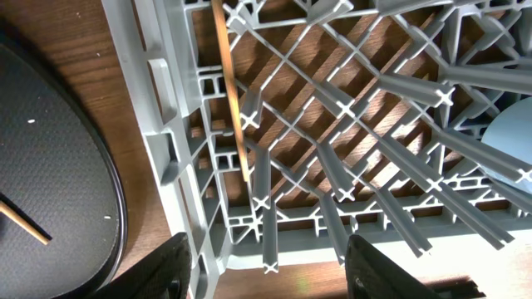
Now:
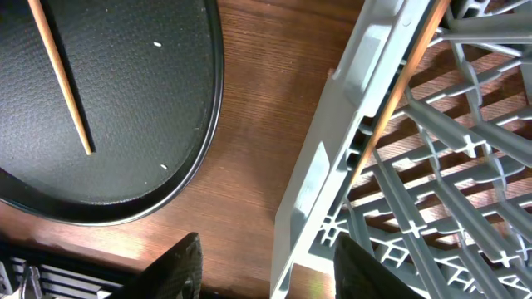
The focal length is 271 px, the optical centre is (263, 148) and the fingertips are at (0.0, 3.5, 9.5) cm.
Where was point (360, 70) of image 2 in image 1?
[166, 94]
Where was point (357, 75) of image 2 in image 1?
[167, 100]
